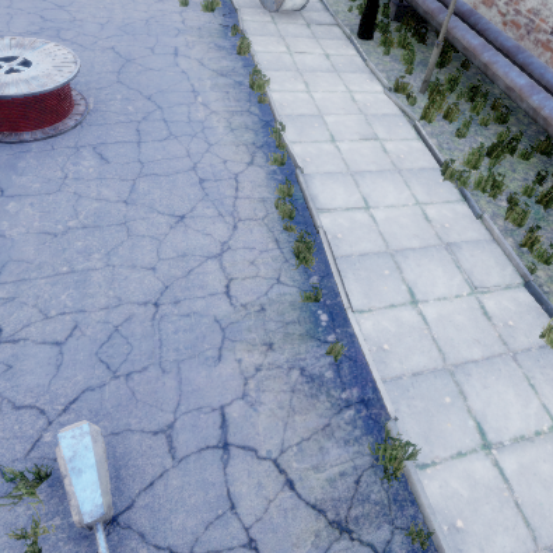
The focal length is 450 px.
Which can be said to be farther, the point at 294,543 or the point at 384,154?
the point at 384,154

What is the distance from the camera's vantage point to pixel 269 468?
16.2 ft

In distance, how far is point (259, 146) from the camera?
838cm

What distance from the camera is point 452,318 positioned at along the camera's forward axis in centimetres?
626

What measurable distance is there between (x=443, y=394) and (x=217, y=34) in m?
10.4

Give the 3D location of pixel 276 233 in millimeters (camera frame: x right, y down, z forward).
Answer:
(30, -712, 6997)

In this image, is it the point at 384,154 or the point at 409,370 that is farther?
the point at 384,154

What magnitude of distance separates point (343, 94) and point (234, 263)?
579 cm

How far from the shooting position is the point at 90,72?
371 inches

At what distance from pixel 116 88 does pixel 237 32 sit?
424 centimetres

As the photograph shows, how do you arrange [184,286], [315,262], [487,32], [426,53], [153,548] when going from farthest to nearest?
[426,53]
[487,32]
[315,262]
[184,286]
[153,548]

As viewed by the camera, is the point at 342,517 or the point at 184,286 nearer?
the point at 342,517

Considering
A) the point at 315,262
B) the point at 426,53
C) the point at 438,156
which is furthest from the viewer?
the point at 426,53

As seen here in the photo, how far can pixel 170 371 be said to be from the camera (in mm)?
5498

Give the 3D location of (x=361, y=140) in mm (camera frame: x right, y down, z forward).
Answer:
(1788, -2837, 8853)

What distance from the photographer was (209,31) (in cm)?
1136

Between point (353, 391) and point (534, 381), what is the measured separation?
2.45m

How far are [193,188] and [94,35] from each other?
600 cm

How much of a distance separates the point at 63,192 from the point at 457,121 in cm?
824

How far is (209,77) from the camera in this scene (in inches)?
386

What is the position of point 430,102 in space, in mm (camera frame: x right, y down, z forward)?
(3453, -3890, 9254)

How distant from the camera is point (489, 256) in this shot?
277 inches

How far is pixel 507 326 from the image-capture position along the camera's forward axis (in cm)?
625
